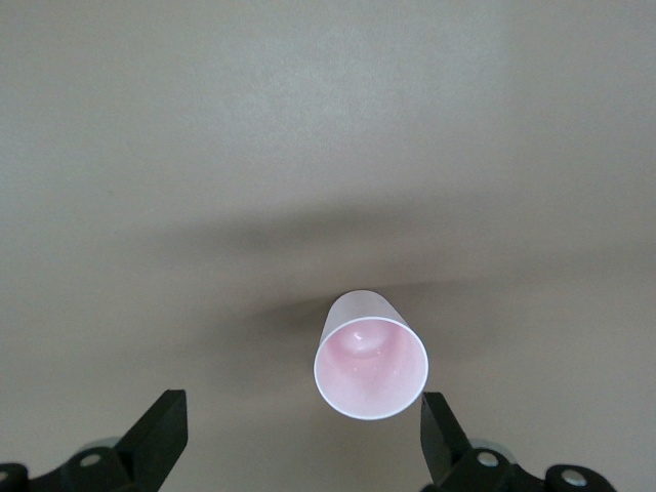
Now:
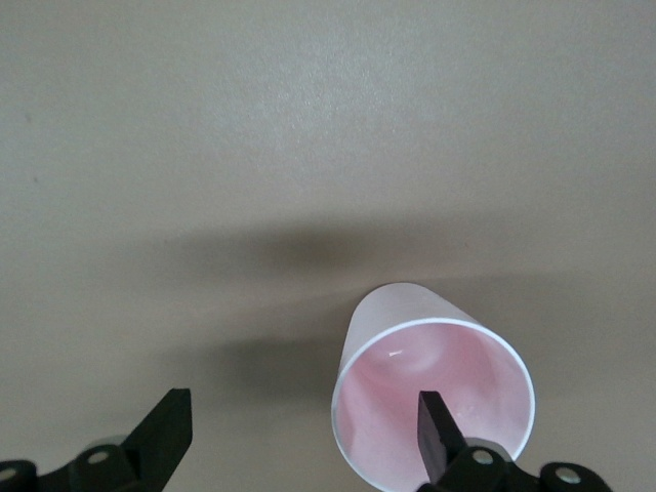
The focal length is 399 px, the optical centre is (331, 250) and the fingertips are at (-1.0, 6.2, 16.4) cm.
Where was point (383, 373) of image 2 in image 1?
[350, 350]
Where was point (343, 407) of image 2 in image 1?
[322, 369]
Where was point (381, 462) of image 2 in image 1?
[347, 401]
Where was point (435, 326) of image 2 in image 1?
[382, 322]
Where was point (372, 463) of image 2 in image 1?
[341, 401]
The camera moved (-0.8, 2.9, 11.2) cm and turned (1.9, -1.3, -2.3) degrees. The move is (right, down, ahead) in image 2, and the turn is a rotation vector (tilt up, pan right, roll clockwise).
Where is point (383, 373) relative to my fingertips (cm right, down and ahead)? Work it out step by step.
Match in image 1: (350, 350)
Lens distortion: small
Without the rotation = (350, 350) rotated by (-1.9, 1.3, 2.3) degrees = (355, 365)
Parallax in x = 355 − 383 = -28 px
Pixels from centre = 355 − 331 = 24 px
Depth = (focal length × move right − pixels from centre × move ahead) ÷ parallax = (399 × (-0.8) − 24 × 11.2) ÷ (-28) = (-319.2 − 268.8) ÷ (-28) = -588 ÷ (-28) = 21.0 cm
Right of the camera = (x − centre x) × depth ÷ focal length = (383 − 331) × 21.0 ÷ 399 = 2.7 cm
Down from the camera = (y − centre y) × depth ÷ focal length = (373 − 250) × 21.0 ÷ 399 = 6.5 cm
From the fingertips = (right, down, depth) − fingertips = (2.7, 6.5, 21.0) − (-1.0, 6.2, 16.4) = (3.7, 0.3, 4.6) cm
Between the fingers? no
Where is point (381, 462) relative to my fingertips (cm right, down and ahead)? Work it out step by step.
Match in image 1: (347, 401)
Lens distortion: small
Without the rotation = (347, 401) rotated by (-1.9, 1.3, 2.3) degrees = (350, 417)
Parallax in y = 417 − 462 = -45 px
Pixels from centre = 417 − 250 = 167 px
Depth = (focal length × move down − pixels from centre × move ahead) ÷ parallax = (399 × 2.9 − 167 × 11.2) ÷ (-45) = (1157.1 − 1870.4) ÷ (-45) = -713.3 ÷ (-45) = 15.9 cm
Right of the camera = (x − centre x) × depth ÷ focal length = (381 − 331) × 15.9 ÷ 399 = 2.0 cm
Down from the camera = (y − centre y) × depth ÷ focal length = (462 − 250) × 15.9 ÷ 399 = 8.4 cm
From the fingertips = (right, down, depth) − fingertips = (2.0, 8.4, 15.9) − (-1.0, 6.2, 16.4) = (3.0, 2.2, -0.5) cm
Between the fingers? no
